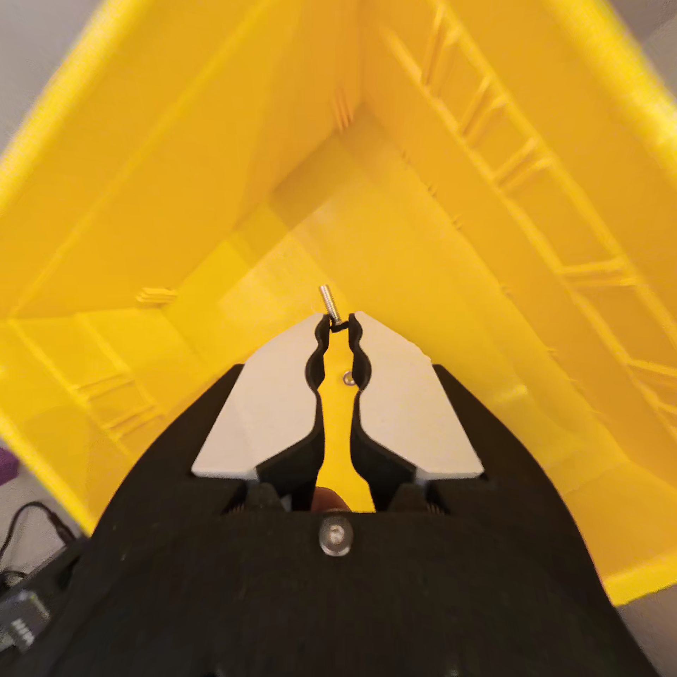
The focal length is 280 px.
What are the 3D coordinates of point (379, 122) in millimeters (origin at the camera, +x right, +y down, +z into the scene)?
(23, -120, 158)

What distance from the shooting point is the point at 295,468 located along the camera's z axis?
0.069 m

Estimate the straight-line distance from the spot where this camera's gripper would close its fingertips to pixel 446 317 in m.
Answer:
0.072

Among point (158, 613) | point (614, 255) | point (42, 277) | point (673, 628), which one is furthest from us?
point (673, 628)

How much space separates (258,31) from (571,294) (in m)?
0.151

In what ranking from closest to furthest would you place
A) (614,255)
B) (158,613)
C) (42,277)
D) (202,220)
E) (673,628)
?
1. (158,613)
2. (614,255)
3. (42,277)
4. (202,220)
5. (673,628)

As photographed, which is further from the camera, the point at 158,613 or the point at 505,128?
the point at 505,128

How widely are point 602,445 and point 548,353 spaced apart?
6.7cm

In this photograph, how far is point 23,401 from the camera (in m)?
0.115

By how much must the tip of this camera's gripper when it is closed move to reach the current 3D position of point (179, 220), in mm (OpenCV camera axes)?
(-81, -50, 1)

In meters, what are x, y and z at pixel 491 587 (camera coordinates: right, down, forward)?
(0.023, 0.038, 0.043)

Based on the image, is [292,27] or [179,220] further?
[179,220]

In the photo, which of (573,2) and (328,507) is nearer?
(573,2)

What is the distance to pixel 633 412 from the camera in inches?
5.36

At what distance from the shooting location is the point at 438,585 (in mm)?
43

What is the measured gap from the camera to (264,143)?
137mm

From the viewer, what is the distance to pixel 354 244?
0.173m

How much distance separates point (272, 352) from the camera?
0.099m

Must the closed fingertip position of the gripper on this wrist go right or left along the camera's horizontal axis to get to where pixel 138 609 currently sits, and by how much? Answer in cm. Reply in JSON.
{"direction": "left", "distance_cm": 2.9}

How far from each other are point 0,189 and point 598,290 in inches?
8.01

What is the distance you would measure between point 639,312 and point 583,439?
115mm

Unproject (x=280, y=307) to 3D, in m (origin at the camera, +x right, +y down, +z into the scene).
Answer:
(-0.038, -0.020, 0.187)

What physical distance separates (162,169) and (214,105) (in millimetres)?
32

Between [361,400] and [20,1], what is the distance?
321mm

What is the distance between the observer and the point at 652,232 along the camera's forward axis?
7.6cm

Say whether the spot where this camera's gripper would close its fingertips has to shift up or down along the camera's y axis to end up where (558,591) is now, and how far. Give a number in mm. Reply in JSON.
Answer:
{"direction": "down", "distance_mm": 49}

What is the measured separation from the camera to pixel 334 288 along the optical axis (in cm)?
18.0
